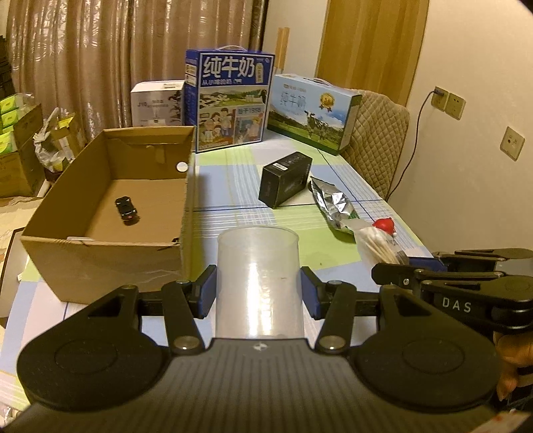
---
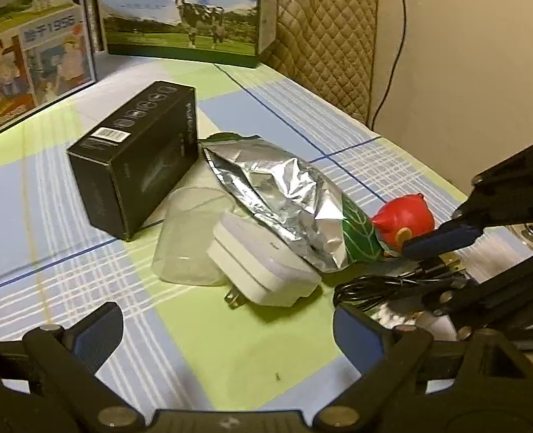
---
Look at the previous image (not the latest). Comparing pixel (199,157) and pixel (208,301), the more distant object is pixel (199,157).
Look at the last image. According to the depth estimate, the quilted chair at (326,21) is 78 cm from the camera.
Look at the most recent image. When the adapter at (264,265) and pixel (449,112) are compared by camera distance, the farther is pixel (449,112).
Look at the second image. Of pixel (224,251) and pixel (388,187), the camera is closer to pixel (224,251).
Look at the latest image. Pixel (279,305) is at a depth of 24 cm.
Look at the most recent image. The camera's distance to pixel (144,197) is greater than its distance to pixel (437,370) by 21 cm.
